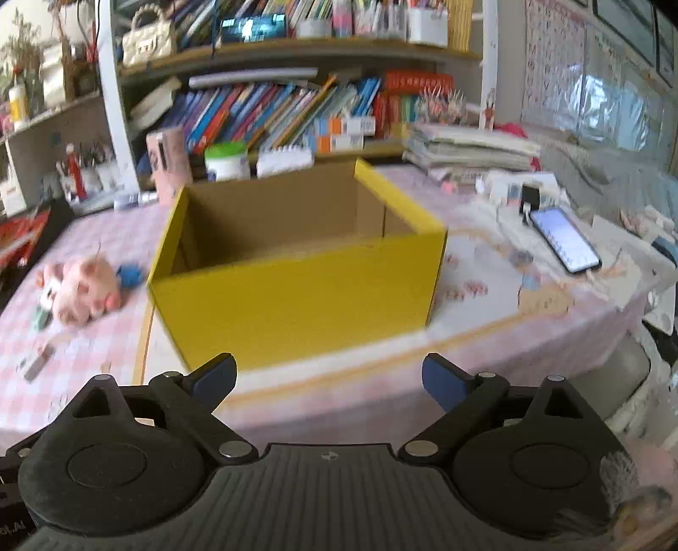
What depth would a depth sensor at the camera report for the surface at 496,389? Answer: ~8.2 cm
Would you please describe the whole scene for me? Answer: A black gripper is open in front of a desk covered with a pink and white checked cloth, where an open yellow box stands in the middle. A pink pig toy lies to the left, and a lit phone and a stack of papers are to the right. Behind the box are shelves filled with books and stationery.
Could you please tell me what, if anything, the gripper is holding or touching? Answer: The gripper isn't holding or touching anything.
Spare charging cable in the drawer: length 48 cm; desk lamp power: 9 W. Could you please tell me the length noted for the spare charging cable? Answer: 48 cm
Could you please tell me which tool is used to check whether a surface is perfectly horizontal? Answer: A spirit level
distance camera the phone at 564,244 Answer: ~41.6 cm
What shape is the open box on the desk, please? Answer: Rectangular, with an open top
